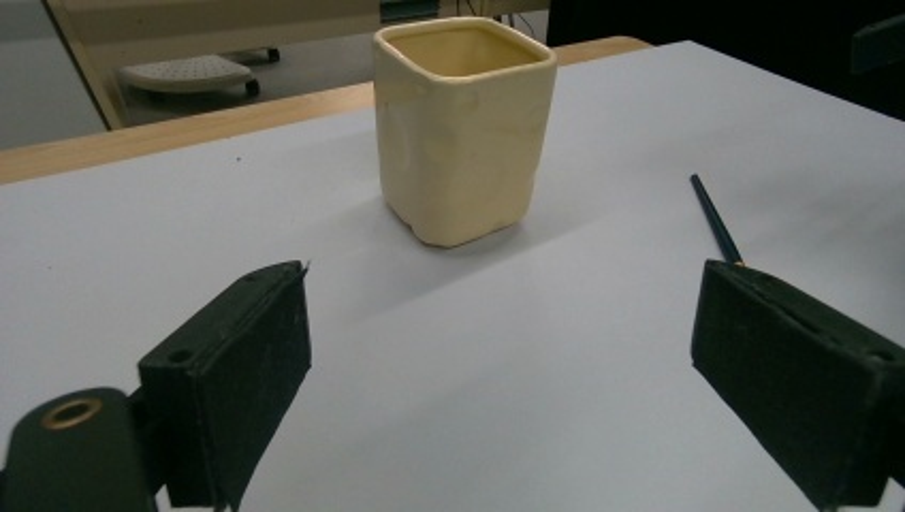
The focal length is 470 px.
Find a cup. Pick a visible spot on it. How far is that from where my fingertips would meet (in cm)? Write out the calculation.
Where the fingertips would meet: at (492, 287), depth ≈ 11.4 cm
Cup: at (457, 112), depth ≈ 21.9 cm
Forward = object depth - fingertip depth = 21.9 - 11.4 = 10.5 cm
Right of the fingertips ≈ -0.7 cm
Down from the fingertips ≈ -7.6 cm
Distance = √(forward² + right² + down²) = √(10.5² + (-0.7)² + (-7.6)²) = 13.0 cm
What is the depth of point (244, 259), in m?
0.274
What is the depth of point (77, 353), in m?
0.221
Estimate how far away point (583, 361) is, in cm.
23.4
